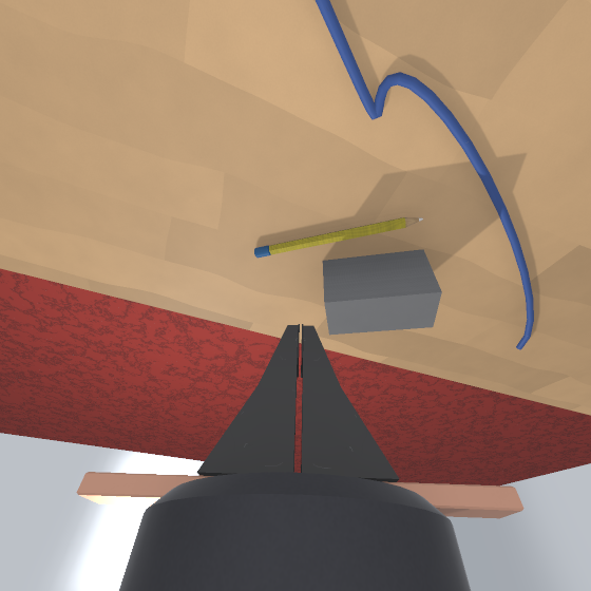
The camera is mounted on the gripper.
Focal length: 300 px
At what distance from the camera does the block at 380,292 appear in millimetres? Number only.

226

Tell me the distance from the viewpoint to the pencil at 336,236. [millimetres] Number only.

236

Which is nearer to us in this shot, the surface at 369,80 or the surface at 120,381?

surface at 369,80

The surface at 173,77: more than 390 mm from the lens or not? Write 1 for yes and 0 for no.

0

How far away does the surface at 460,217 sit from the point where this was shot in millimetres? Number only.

229

